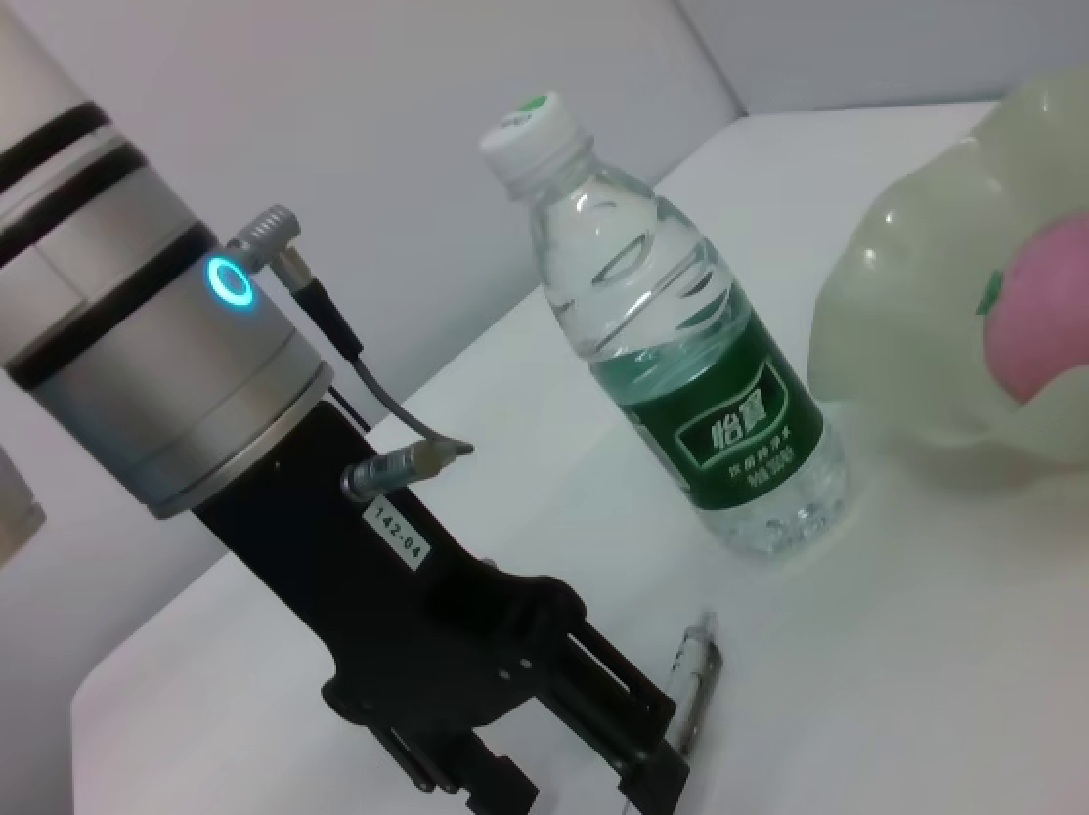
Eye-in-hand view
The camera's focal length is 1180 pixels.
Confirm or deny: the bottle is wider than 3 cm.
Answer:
Yes
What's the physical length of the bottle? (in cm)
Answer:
17.8 cm
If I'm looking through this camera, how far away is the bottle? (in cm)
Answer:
38.2 cm
